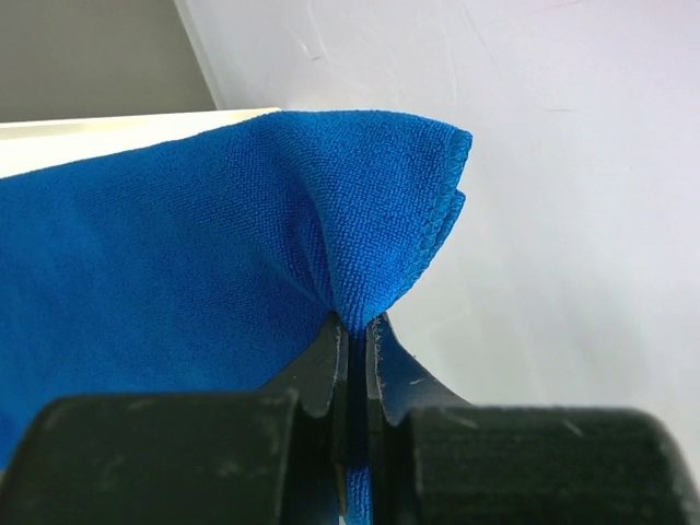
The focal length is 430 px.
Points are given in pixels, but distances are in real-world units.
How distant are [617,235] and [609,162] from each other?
68mm

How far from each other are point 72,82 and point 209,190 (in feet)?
1.118

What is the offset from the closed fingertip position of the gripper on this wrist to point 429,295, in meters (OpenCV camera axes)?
(0.089, 0.021, 0.372)

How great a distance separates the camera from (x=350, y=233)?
4.61 inches

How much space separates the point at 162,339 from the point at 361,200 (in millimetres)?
101

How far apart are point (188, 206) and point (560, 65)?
1.188ft

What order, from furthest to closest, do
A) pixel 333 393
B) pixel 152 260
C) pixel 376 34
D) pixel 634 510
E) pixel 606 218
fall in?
1. pixel 376 34
2. pixel 606 218
3. pixel 152 260
4. pixel 333 393
5. pixel 634 510

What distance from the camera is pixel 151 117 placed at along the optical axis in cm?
39.1

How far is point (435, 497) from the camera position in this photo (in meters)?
0.030

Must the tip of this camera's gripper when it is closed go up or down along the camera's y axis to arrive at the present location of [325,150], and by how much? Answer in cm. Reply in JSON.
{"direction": "up", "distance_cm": 5.2}

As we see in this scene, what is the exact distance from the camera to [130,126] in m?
0.383

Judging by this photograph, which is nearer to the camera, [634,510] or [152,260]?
[634,510]

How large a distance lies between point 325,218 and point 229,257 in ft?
0.157

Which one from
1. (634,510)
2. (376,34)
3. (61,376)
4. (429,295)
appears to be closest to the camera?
(634,510)

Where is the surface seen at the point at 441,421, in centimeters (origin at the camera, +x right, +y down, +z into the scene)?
(0.7, 1.2, 3.3)

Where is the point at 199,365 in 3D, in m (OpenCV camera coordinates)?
(-0.059, 0.039, 0.162)

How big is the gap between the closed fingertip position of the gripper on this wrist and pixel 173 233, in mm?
74

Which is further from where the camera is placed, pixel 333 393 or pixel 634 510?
pixel 333 393

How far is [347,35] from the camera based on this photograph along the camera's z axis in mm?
469

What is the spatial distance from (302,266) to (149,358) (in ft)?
0.269

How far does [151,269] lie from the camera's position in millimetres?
162

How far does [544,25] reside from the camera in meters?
0.370

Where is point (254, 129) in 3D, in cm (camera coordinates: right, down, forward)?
(-3.3, -4.4, 14.0)

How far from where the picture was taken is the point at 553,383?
472 millimetres

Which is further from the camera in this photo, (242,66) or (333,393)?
(242,66)

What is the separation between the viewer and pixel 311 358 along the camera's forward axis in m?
0.098

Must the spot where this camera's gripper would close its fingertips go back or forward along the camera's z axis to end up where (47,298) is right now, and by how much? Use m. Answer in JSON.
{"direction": "forward", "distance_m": 0.029}
